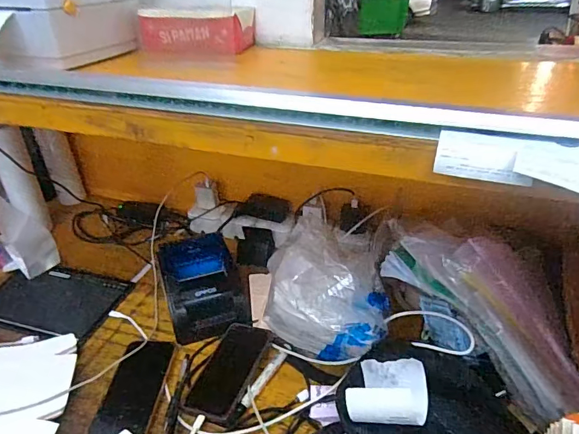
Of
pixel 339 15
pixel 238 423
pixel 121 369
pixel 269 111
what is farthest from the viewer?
pixel 339 15

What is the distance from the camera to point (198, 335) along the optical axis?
69.4 cm

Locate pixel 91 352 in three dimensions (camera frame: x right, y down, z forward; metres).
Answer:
(-0.322, 0.221, 0.695)

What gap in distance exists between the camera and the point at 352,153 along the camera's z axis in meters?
0.427

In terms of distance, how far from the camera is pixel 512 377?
0.547 metres

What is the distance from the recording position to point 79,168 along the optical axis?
42.79 inches

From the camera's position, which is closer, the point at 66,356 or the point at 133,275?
the point at 66,356

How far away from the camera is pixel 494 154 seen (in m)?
0.382

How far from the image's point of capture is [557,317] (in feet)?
1.989

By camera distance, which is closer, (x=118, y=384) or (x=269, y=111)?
(x=269, y=111)

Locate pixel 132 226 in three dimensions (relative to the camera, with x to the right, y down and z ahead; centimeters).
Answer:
(-35.6, 2.2, 97.3)

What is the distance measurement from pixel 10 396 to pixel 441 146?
0.638 meters

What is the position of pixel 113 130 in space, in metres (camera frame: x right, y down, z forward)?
(-0.208, -0.102, 0.510)

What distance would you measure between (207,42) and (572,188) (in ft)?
1.934

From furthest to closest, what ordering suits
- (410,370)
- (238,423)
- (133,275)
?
1. (133,275)
2. (238,423)
3. (410,370)

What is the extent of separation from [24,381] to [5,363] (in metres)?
0.061

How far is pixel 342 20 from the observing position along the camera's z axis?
8.420ft

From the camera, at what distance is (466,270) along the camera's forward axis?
1.921 feet

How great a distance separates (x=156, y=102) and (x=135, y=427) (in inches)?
16.70

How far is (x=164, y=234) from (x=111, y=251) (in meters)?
0.118

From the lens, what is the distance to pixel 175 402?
607mm

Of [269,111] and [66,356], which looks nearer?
[269,111]

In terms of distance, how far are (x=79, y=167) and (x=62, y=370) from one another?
2.003 feet
